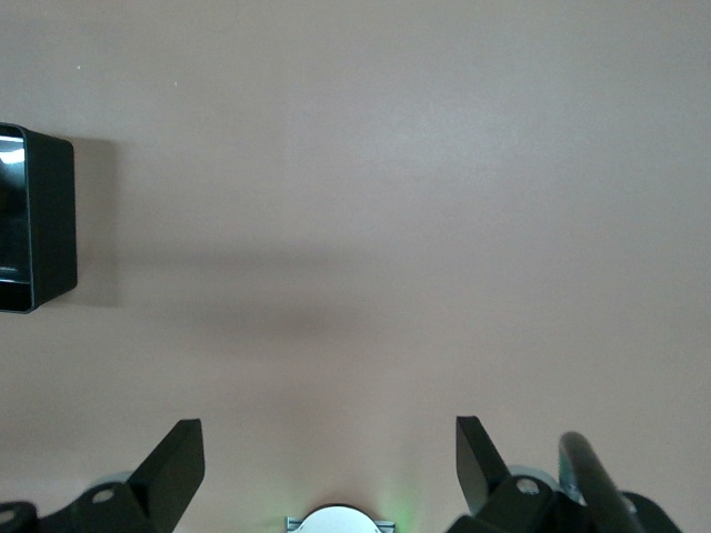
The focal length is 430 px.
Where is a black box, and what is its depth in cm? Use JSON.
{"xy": [38, 211], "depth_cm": 55.0}
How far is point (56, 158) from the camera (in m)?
0.58
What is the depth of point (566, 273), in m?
0.64
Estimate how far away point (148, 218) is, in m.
0.64
